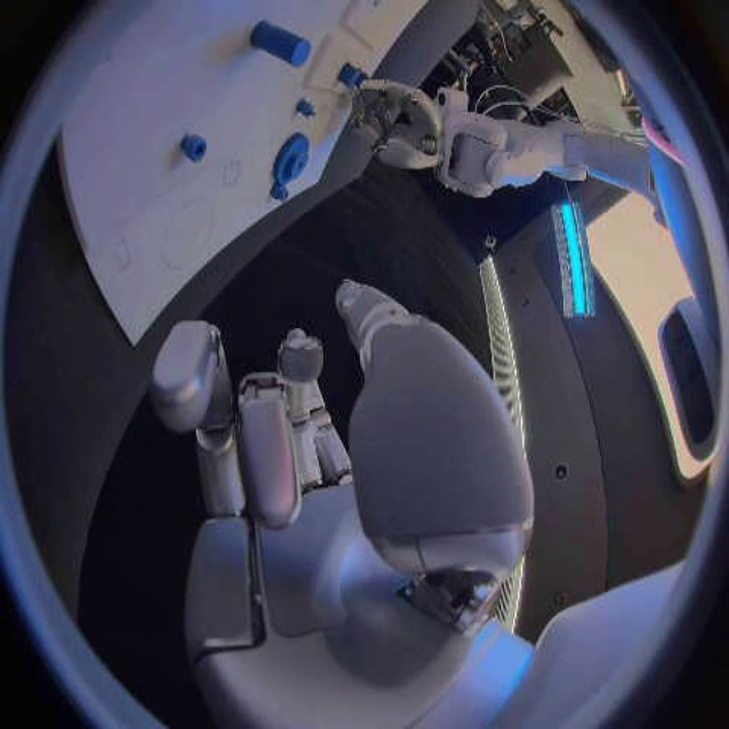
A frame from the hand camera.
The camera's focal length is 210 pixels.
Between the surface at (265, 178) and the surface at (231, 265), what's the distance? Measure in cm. around 13.0 cm
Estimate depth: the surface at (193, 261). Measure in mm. around 168 mm
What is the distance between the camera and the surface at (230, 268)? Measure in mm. around 276 mm
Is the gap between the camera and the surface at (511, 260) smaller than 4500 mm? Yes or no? yes
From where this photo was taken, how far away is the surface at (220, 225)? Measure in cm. around 17.9 cm
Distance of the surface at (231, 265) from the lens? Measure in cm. around 27.6 cm
